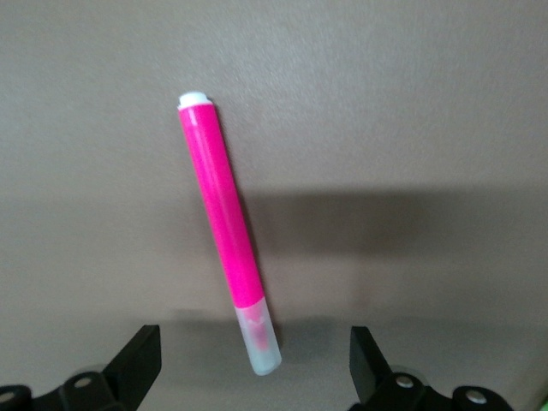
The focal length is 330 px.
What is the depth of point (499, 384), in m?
0.153
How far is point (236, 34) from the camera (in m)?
0.139
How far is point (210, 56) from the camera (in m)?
0.143
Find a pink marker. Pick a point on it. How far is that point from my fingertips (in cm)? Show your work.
Where the fingertips would meet: at (255, 334), depth ≈ 16.4 cm
Pink marker: at (197, 110), depth ≈ 13.7 cm
Ahead = object depth - fingertip depth = 13.7 - 16.4 = -2.7 cm
Right of the fingertips ≈ -2.2 cm
Down from the fingertips ≈ -10.3 cm
Distance = sqrt(ahead^2 + right^2 + down^2) = sqrt((-2.7)^2 + (-2.2)^2 + (-10.3)^2) = 10.9 cm
